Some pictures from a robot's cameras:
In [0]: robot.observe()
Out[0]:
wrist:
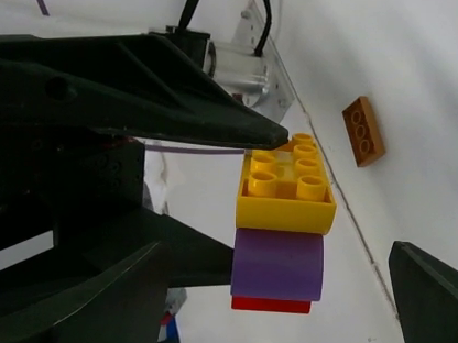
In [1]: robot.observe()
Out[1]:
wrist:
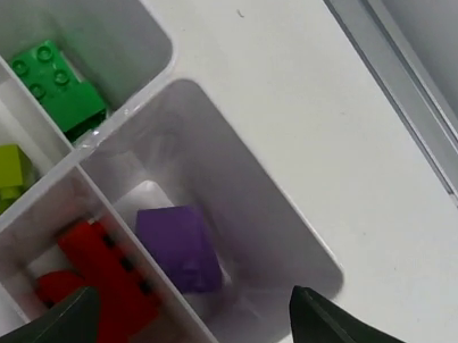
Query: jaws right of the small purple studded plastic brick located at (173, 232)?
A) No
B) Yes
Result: B)
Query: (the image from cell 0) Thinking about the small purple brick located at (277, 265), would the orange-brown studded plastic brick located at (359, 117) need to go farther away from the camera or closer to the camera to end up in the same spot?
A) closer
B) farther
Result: A)
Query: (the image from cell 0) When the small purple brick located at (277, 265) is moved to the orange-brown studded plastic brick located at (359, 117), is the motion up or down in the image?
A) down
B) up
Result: B)
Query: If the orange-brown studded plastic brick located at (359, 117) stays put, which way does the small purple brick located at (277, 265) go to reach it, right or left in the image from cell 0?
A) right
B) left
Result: A)
